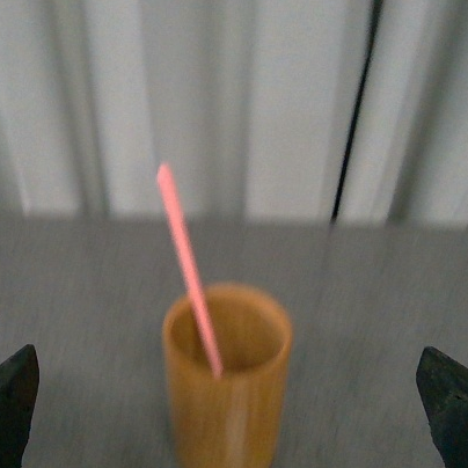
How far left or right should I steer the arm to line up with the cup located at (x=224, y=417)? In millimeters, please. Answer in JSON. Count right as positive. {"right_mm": 19}
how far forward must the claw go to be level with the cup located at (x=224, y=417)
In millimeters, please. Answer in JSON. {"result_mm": 123}
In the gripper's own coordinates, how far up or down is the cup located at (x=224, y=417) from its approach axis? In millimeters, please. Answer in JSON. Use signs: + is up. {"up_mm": -163}
